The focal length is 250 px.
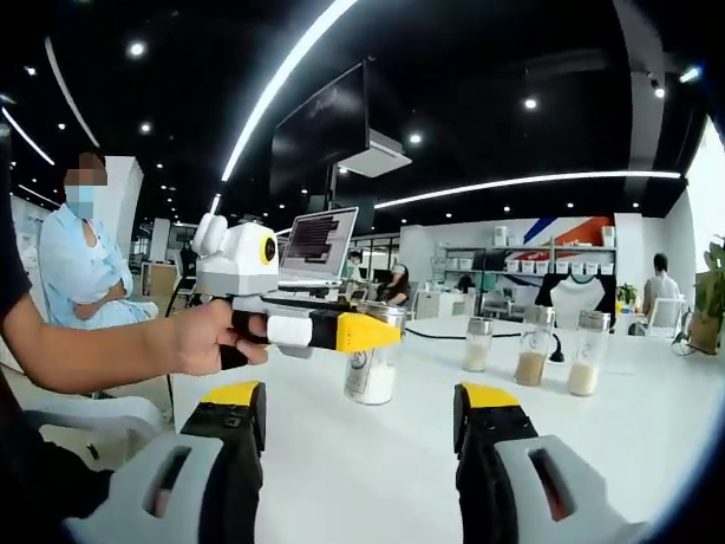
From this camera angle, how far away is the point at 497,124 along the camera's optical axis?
245.9 cm

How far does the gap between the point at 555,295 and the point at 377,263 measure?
5140 mm

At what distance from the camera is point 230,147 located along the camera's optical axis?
136.85 inches

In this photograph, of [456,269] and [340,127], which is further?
[456,269]

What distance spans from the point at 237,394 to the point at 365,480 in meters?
0.115

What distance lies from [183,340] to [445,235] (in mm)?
5921

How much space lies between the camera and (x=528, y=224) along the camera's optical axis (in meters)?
4.477

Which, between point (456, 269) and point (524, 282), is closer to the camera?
point (524, 282)

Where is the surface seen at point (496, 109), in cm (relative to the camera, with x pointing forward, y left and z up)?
(218.7, -160.0, 193.8)

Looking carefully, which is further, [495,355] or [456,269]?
[456,269]

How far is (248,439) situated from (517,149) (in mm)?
4083

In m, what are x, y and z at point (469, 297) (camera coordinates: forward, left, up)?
(4.010, -1.840, -0.435)

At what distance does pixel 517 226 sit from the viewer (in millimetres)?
4667

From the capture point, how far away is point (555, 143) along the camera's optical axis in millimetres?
2367

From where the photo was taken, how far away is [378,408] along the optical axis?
245 millimetres

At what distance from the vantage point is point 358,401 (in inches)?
9.94

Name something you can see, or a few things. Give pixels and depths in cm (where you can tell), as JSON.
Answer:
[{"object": "laptop", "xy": [318, 245], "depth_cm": 82.7}, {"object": "seated person", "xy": [85, 263]}]

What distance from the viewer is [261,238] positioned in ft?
0.669
